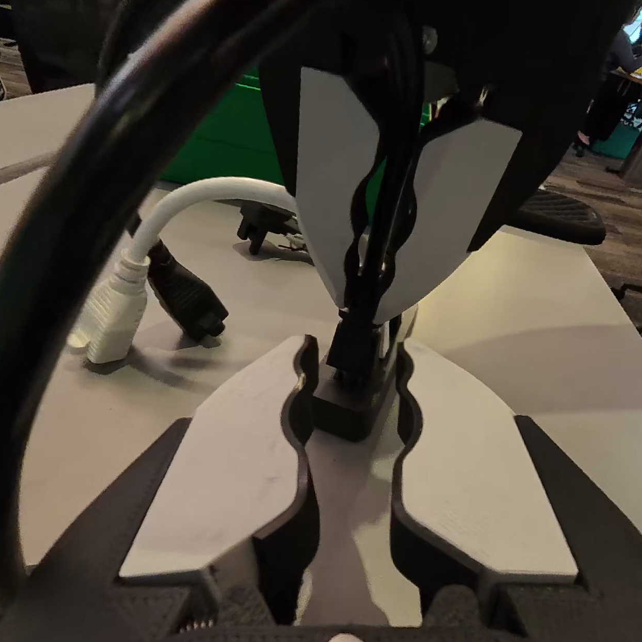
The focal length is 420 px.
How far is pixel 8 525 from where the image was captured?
0.228 ft

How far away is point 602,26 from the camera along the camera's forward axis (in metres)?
0.104

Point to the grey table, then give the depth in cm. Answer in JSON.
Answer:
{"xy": [535, 384], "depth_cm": 26.8}

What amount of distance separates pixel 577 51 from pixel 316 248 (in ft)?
0.313

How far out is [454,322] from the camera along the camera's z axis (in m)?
0.319

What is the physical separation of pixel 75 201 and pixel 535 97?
117 mm

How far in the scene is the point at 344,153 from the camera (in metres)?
0.140

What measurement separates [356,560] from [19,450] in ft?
0.465

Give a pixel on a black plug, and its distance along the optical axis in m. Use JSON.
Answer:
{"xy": [185, 298], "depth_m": 0.250}

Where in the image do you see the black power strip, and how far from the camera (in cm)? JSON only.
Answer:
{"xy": [346, 411], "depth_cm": 19.9}

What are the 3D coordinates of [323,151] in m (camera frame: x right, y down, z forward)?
(0.002, -0.053, 0.142)

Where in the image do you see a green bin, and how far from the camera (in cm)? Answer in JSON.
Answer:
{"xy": [228, 131], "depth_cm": 42.2}

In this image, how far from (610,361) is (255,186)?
0.935 feet

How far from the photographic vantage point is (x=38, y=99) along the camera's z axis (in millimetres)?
659

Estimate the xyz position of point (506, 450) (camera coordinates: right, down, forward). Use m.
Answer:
(0.038, 0.027, 0.078)

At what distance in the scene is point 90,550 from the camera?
66 mm

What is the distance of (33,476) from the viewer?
0.186 m

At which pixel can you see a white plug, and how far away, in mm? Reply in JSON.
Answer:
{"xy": [112, 319], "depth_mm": 225}

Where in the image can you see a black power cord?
[384,195]

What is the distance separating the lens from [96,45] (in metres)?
1.450
